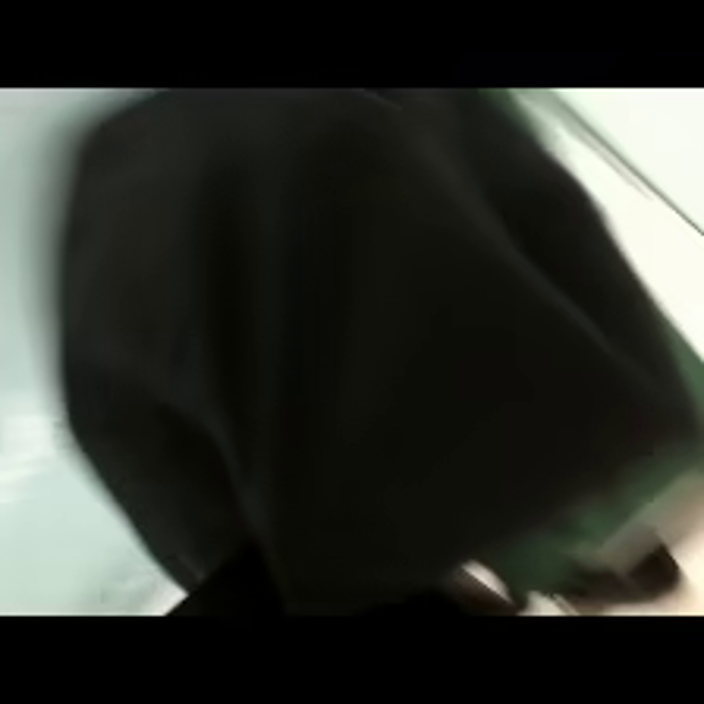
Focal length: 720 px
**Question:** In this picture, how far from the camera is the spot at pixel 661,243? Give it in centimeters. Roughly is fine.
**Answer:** It's 41 centimeters away.

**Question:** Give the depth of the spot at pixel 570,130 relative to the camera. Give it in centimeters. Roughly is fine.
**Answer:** About 39 centimeters from the camera.

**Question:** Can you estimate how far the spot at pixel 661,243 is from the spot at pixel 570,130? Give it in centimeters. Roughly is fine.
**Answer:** Estimated: 9 centimeters.

